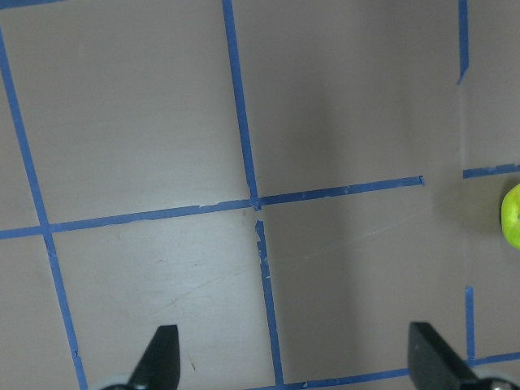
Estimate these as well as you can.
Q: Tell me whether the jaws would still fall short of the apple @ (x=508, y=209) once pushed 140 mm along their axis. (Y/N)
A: Y
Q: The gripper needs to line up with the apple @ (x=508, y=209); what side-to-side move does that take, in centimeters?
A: 25.8 cm right
